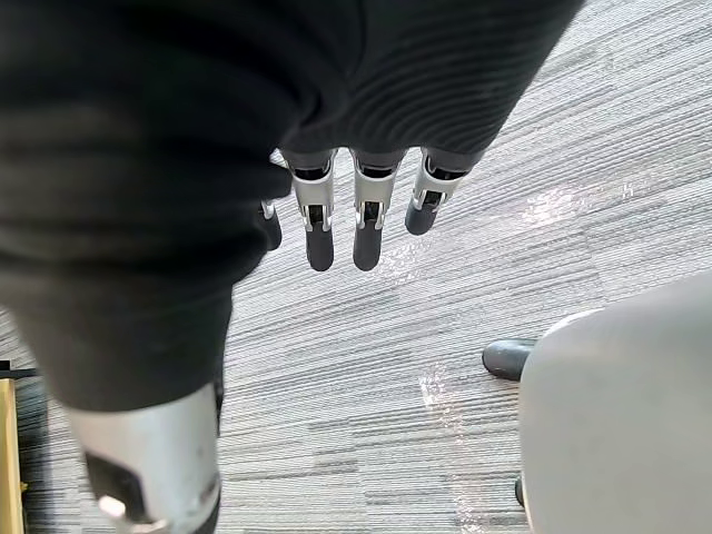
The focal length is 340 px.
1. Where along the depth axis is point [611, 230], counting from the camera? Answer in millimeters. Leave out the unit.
496
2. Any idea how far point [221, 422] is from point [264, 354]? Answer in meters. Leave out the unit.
0.190
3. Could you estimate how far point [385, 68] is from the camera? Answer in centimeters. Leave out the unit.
5.6
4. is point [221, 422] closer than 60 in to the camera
yes
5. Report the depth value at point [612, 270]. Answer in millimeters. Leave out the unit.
492
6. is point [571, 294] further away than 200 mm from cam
yes
